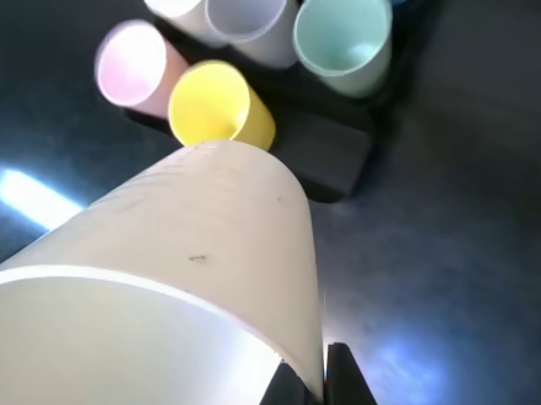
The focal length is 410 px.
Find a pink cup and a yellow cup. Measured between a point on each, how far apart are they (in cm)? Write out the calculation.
Pink cup: pixel (142, 67), depth ≈ 37.2 cm
Yellow cup: pixel (218, 111), depth ≈ 36.1 cm
Offset in the image plane ≈ 8.6 cm
Depth offset = 37.2 − 36.1 = 1.1 cm
Straight-line distance = √(offset in the image plane² + depth offset²) = √(8.6² + 1.1²) = 8.7 cm
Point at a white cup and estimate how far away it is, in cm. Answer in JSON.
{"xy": [252, 24], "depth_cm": 33.1}
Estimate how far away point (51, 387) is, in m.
0.094
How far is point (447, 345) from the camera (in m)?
0.348
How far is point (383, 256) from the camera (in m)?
0.368
